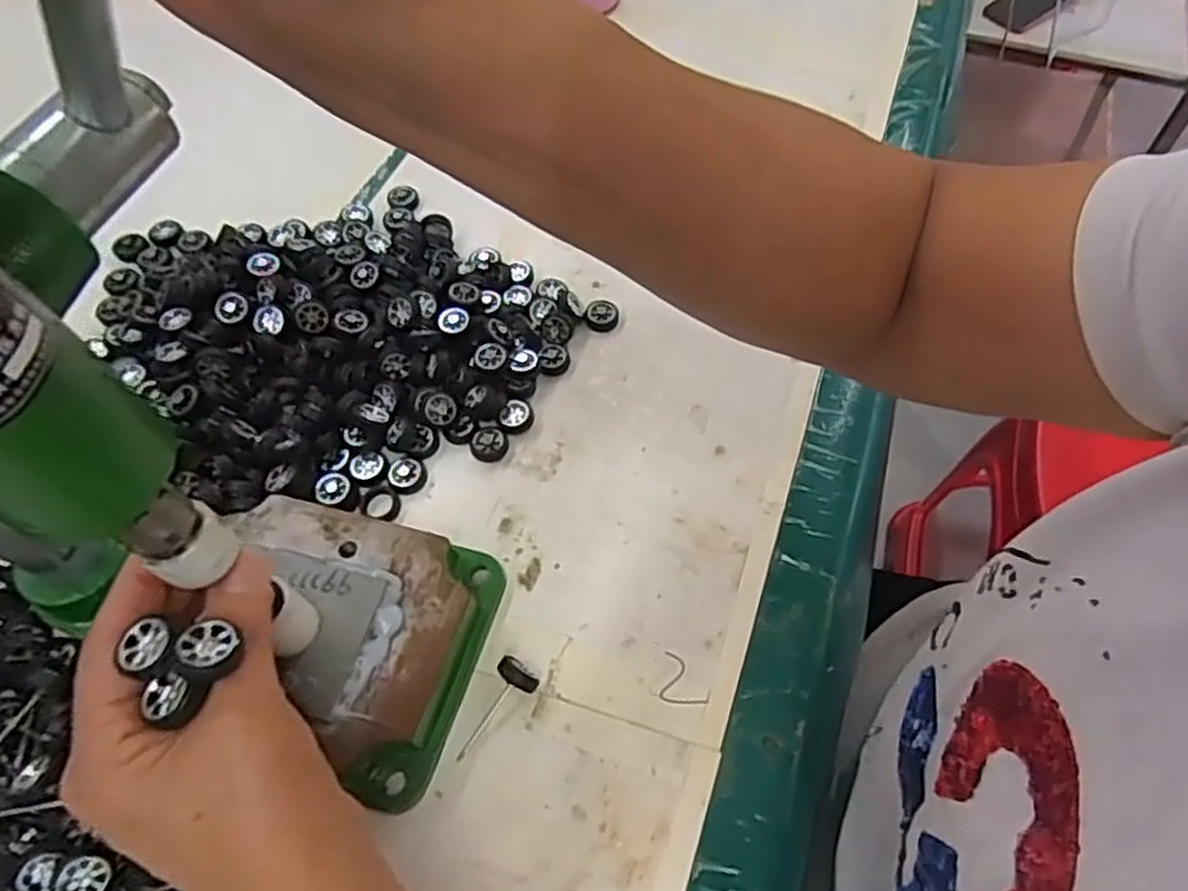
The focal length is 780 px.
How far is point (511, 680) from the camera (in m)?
0.343
